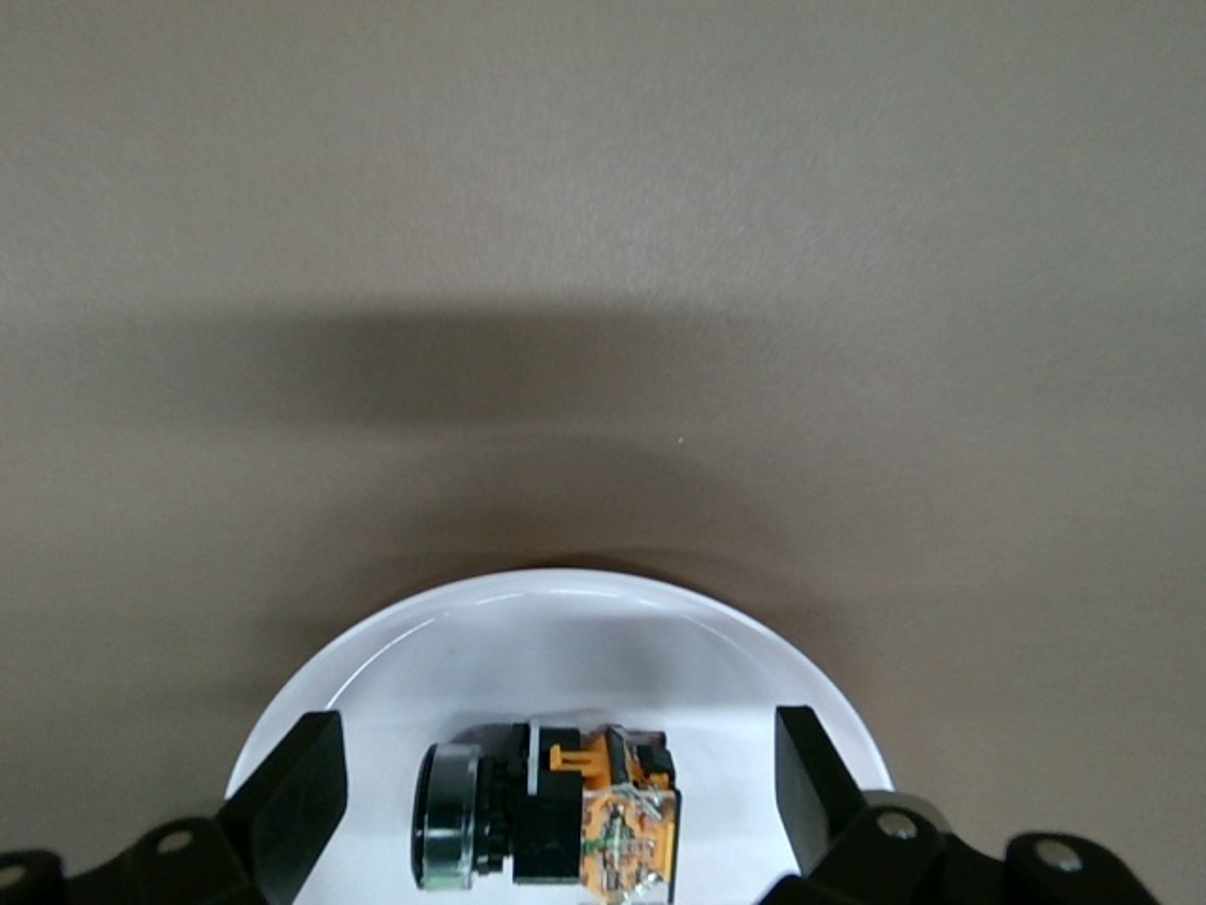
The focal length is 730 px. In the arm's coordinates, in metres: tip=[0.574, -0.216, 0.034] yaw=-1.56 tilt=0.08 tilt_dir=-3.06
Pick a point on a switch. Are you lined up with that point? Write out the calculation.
Switch: at (536, 813)
Where the gripper would land: (565, 649)
Gap right in the picture ≈ -0.007 m
Gap up in the picture ≈ -0.034 m
Picture right, in the arm's axes = (cos(yaw), sin(yaw)) = (cos(-1.56), sin(-1.56)) = (0.011, -1.000)
Picture up, in the arm's axes = (-sin(yaw), cos(yaw)) = (1.000, 0.011)
Move = gap right · picture right + gap up · picture up = -0.007 · (0.011, -1.000) + (-0.034) · (1.000, 0.011) = (-0.034, 0.007) m
New position = tip + move = (0.574, -0.216) + (-0.034, 0.007) = (0.540, -0.209) m
Distance to move = √((-0.034)² + 0.007²) = 0.035 m
Lined up (within 0.02 m)? 0.035 ≥ 0.02, so no
